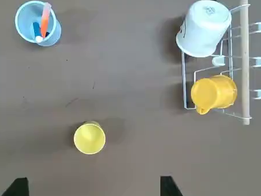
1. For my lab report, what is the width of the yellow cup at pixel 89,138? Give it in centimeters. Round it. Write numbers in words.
Eight centimetres.
